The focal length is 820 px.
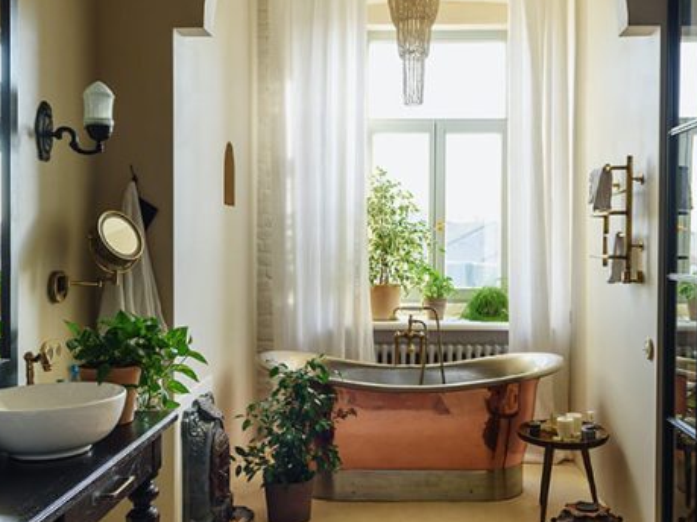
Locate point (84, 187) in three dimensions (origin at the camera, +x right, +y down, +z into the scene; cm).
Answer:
(-103, -29, 327)

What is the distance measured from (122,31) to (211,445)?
180 cm

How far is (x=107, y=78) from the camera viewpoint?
131 inches

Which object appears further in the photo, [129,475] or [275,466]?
[275,466]

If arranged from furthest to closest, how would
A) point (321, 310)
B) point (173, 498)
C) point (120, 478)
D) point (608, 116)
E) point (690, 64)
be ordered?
point (321, 310) > point (608, 116) > point (173, 498) > point (690, 64) > point (120, 478)

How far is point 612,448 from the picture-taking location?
3952 millimetres

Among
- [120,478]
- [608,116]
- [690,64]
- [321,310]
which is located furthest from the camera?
[321,310]

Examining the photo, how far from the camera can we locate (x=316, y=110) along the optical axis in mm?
5006

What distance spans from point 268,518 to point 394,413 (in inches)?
31.0

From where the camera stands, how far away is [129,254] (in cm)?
310

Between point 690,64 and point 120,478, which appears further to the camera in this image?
point 690,64

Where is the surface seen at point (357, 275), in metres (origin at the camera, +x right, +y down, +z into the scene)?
(0.06, 0.09, 5.02)

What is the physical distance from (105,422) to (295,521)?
1968mm

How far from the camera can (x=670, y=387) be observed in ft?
10.2

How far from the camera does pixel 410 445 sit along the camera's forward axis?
4.19 meters

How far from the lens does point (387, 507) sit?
13.7 feet

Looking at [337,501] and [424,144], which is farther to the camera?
[424,144]

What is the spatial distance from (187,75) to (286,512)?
80.9 inches

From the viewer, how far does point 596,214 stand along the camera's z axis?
3883 mm

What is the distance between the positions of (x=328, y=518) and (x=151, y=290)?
1519 millimetres

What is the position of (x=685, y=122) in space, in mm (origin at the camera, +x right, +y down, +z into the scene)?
(1230, -507, 2917)

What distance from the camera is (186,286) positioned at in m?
3.58

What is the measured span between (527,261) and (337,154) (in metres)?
1.33
